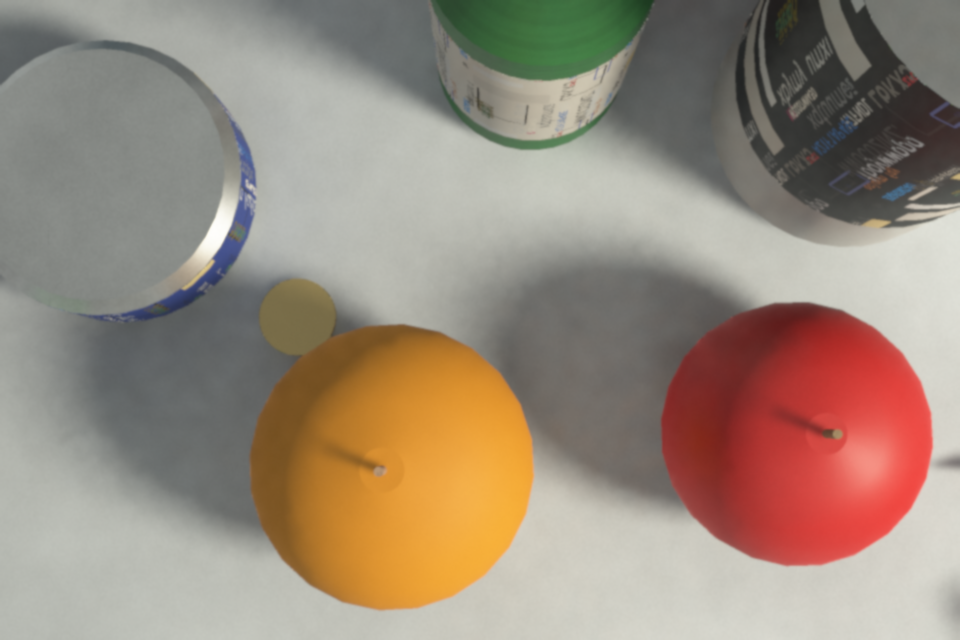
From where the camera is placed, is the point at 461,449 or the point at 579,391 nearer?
the point at 461,449

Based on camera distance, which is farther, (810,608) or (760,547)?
(810,608)

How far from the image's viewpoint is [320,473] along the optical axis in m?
0.325

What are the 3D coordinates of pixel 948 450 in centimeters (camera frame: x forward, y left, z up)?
(39.8, -15.2, -4.2)

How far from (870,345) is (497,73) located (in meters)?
0.127

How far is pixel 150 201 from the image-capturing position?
370 millimetres

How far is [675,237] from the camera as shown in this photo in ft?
1.326

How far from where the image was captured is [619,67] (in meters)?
0.345

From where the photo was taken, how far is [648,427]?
15.71 inches

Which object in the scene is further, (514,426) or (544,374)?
(544,374)

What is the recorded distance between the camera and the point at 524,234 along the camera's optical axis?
404 mm

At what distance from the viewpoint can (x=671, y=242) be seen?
15.91 inches

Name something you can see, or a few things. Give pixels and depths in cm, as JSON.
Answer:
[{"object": "coin", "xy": [297, 316], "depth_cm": 40.0}]

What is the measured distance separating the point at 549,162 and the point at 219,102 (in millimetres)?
108

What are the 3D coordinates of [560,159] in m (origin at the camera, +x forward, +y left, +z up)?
(0.407, -0.027, 0.053)

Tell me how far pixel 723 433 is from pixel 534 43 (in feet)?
0.383

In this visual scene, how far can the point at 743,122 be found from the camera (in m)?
0.364

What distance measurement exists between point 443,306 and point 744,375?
10.9 cm
